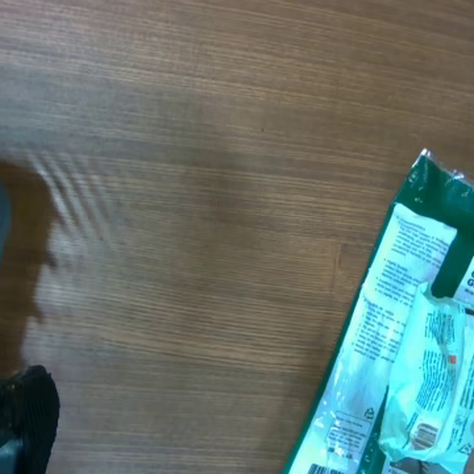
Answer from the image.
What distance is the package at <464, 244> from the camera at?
About 32.6 centimetres.

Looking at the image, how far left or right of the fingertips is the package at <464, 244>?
Maybe 12.6 centimetres to the right.

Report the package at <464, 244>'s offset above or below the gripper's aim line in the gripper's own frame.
Shift 7.5 centimetres down.

